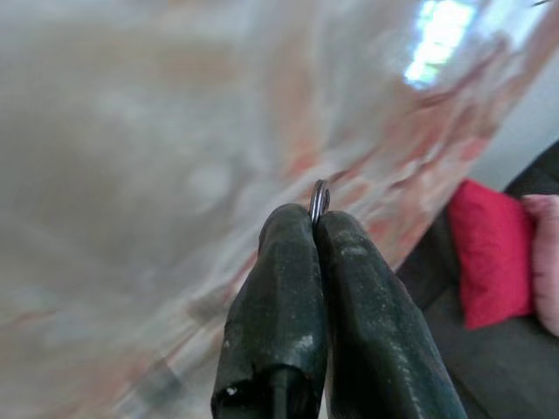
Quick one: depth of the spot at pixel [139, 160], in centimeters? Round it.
Depth: 12 centimeters.
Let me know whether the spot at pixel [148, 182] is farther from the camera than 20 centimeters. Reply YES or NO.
NO
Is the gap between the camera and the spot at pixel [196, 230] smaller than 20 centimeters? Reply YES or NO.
YES
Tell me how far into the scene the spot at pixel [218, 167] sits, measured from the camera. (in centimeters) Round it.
About 15 centimeters from the camera.
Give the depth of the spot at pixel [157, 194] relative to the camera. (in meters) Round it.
About 0.13 meters.
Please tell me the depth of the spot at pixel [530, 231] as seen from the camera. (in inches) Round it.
Around 35 inches.
